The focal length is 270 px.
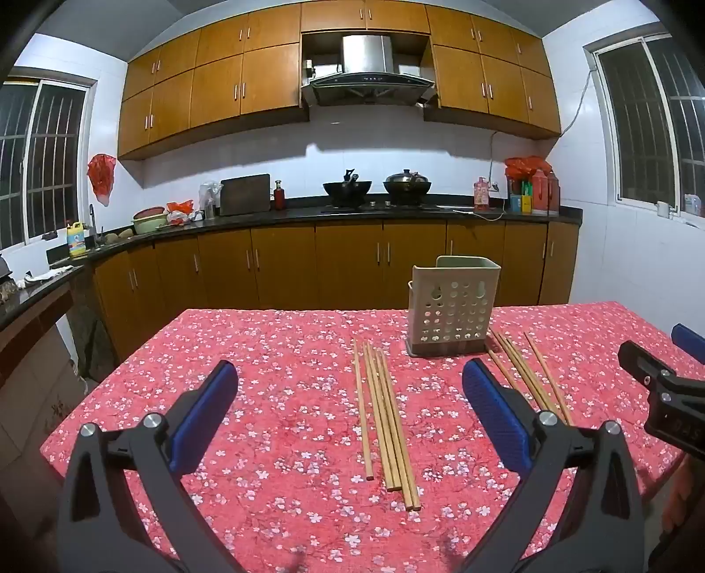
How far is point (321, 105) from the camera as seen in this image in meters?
1.695

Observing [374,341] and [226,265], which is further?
[226,265]

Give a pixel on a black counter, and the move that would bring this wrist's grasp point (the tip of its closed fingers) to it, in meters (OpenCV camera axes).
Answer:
(352, 212), offset (0.007, -0.465, 1.377)

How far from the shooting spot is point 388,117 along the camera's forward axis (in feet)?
5.775

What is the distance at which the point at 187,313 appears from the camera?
56.1 centimetres

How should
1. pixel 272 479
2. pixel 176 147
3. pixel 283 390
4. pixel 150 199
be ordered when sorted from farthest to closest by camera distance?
1. pixel 150 199
2. pixel 176 147
3. pixel 283 390
4. pixel 272 479

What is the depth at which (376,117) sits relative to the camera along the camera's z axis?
69.33 inches

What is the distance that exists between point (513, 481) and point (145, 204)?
2861mm

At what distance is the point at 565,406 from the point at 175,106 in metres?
2.418

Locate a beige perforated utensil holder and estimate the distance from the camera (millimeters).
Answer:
(450, 309), 372 millimeters

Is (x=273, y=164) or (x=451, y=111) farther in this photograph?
(x=273, y=164)

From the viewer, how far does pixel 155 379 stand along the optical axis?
32.3 cm

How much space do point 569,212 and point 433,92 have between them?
137.1 cm

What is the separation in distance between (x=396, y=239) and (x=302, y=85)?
1193 mm

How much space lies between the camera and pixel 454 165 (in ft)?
6.153

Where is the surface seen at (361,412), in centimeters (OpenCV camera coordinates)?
(1.1, 14.4, 28.9)

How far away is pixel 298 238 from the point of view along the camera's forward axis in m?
1.484

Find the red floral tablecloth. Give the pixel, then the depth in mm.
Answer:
(286, 397), 318 mm

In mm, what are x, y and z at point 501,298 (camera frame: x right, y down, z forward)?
(1013, 71, 1631)

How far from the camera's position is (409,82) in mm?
1309
